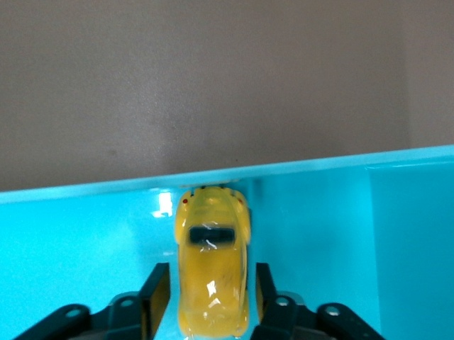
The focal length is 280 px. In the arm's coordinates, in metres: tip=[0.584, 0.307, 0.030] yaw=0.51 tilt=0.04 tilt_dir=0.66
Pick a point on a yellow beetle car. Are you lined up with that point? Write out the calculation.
Yellow beetle car: pixel (212, 265)
Where the gripper would land: (211, 276)
Gap right in the image ≈ 0.001 m
Gap up in the image ≈ 0.019 m
Image right, in the arm's axes = (cos(yaw), sin(yaw)) = (cos(0.51), sin(0.51)) = (0.873, 0.488)
Image up, in the arm's axes = (-sin(yaw), cos(yaw)) = (-0.488, 0.873)
Move = gap right * image right + gap up * image up = 0.001 * (0.873, 0.488) + 0.019 * (-0.488, 0.873) = (-0.008, 0.017) m
Target = tip + move = (0.584, 0.307) + (-0.008, 0.017) = (0.576, 0.324) m
Distance to move = sqrt((-0.008)^2 + 0.017^2) = 0.019 m
Lined up (within 0.02 m)? 0.019 < 0.02, so yes
